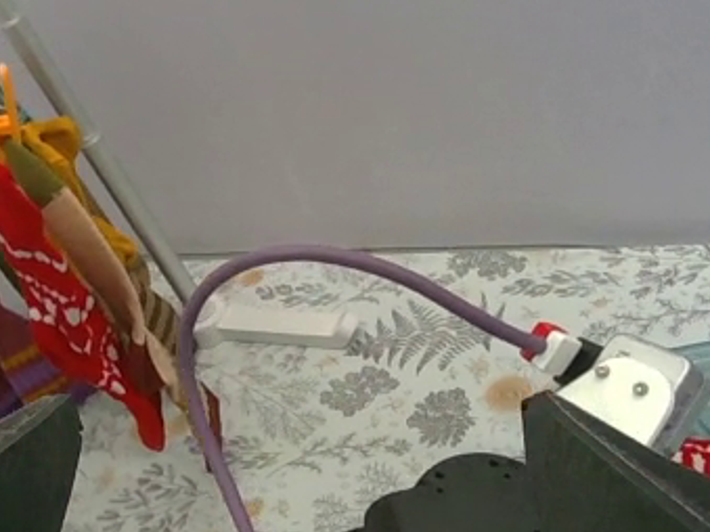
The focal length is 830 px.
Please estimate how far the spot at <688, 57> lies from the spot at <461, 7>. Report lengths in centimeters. About 18.3 centimeters, straight-line.
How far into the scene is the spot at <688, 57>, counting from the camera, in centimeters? It's roughly 66.9 centimeters from the lens.
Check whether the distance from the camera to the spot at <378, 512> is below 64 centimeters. Yes.
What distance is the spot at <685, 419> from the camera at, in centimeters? 33.9 centimeters or so.
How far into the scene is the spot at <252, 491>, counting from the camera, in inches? Depth: 27.7 inches.
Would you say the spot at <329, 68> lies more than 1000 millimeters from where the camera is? No.
